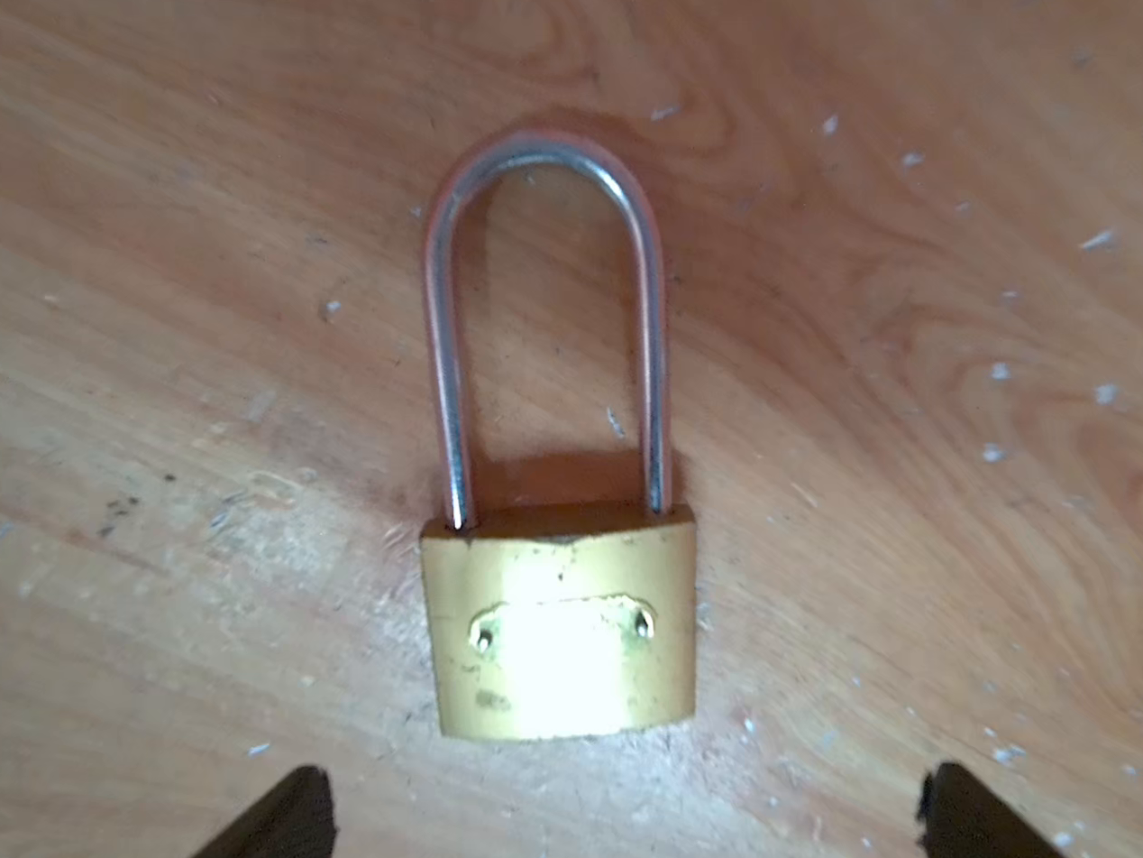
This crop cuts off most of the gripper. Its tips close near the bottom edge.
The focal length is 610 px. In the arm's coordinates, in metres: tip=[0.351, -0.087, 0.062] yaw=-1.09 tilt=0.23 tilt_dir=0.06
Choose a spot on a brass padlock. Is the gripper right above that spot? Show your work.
Brass padlock: at (562, 589)
Spot straight below the gripper: (599, 660)
Error right in the picture ≈ -0.006 m
Error up in the picture ≈ 0.016 m
Picture right, in the arm's axes = (cos(yaw), sin(yaw)) = (cos(-1.09), sin(-1.09)) = (0.462, -0.887)
Picture up, in the arm's axes = (-sin(yaw), cos(yaw)) = (0.887, 0.462)
Move = error right × picture right + error up × picture up = -0.006 × (0.462, -0.887) + 0.016 × (0.887, 0.462) = (0.011, 0.013) m
New position = tip + move = (0.351, -0.087) + (0.011, 0.013) = (0.362, -0.074) m
Distance to move = √(0.011² + 0.013²) = 0.017 m
Lined up (within 0.02 m)? 0.017 < 0.02, so yes
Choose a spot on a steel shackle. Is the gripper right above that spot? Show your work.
Steel shackle: at (514, 149)
Spot straight below the gripper: (599, 660)
Error right in the picture ≈ -0.014 m
Error up in the picture ≈ 0.095 m
Picture right, in the arm's axes = (cos(yaw), sin(yaw)) = (cos(-1.09), sin(-1.09)) = (0.462, -0.887)
Picture up, in the arm's axes = (-sin(yaw), cos(yaw)) = (0.887, 0.462)
Move = error right × picture right + error up × picture up = -0.014 × (0.462, -0.887) + 0.095 × (0.887, 0.462) = (0.078, 0.056) m
New position = tip + move = (0.351, -0.087) + (0.078, 0.056) = (0.429, -0.031) m
Distance to move = √(0.078² + 0.056²) = 0.096 m
Lined up (within 0.02 m)? 0.096 ≥ 0.02, so no
